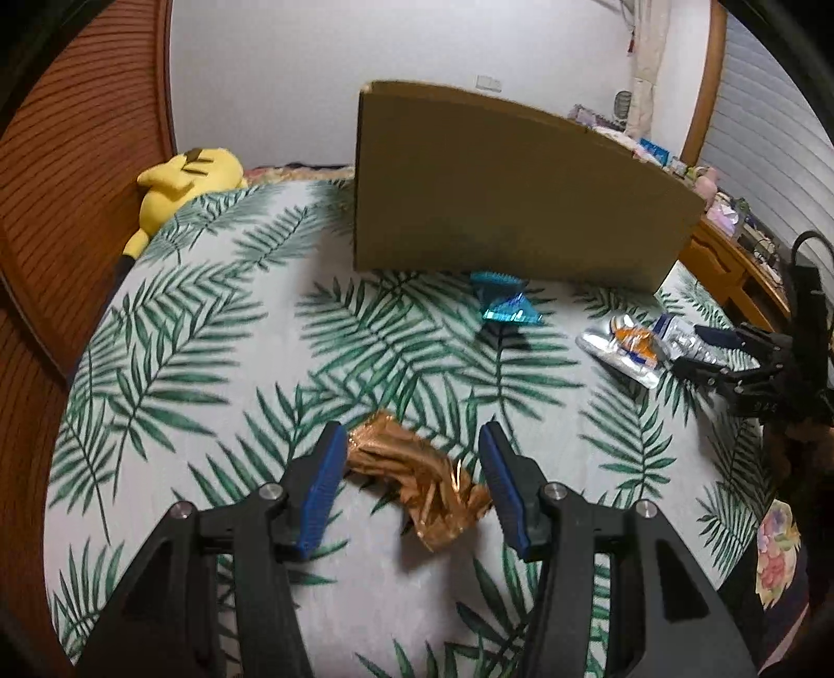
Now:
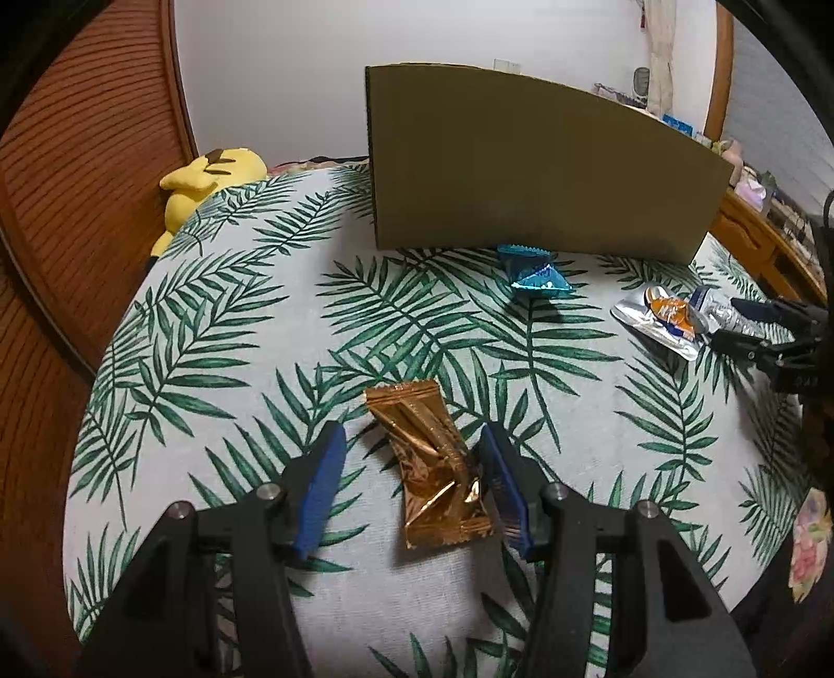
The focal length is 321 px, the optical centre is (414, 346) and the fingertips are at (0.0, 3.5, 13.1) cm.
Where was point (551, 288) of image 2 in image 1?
[521, 317]
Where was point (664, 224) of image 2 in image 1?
[632, 253]
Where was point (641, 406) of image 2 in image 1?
[603, 430]
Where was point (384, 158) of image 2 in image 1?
[370, 184]
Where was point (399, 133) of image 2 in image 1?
[386, 161]
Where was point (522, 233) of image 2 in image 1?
[496, 259]
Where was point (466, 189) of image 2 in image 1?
[446, 217]
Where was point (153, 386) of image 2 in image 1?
[132, 398]
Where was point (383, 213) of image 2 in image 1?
[363, 236]
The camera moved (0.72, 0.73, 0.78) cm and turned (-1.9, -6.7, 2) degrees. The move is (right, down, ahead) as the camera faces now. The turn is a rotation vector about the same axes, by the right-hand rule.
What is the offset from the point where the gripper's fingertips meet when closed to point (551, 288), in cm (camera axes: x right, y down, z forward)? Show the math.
In image 1: (521, 317)
Lens distortion: too large to triangulate
Depth by eye ≈ 16.1 cm
Right of the camera ≈ 7.4 cm
Down from the camera ≈ -3.2 cm
From the fingertips = (right, down, depth) - fingertips = (7.4, -3.2, 16.1) - (0.0, 3.5, 13.1) = (7.4, -6.7, 3.0) cm
Is that point where the fingertips would close? no
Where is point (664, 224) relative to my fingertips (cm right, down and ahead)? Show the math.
In image 1: (632, 253)
Lens distortion: too large to triangulate
Depth by eye ≈ 19.3 cm
Right of the camera ≈ 21.0 cm
Down from the camera ≈ -10.3 cm
From the fingertips = (right, down, depth) - fingertips = (21.0, -10.3, 19.3) - (0.0, 3.5, 13.1) = (21.0, -13.8, 6.2) cm
Is that point where the fingertips would close? no
